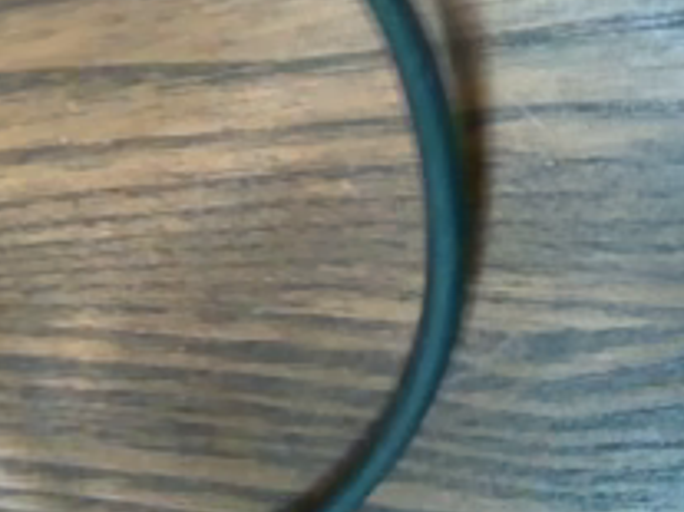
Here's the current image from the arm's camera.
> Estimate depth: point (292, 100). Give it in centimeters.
11.2 cm
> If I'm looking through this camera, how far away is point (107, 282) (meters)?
0.133 m
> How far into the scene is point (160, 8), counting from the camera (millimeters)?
116 mm
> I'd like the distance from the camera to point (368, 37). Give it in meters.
0.106 m
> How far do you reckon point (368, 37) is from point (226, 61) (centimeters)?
1.7 cm
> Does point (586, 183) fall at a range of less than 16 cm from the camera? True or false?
true
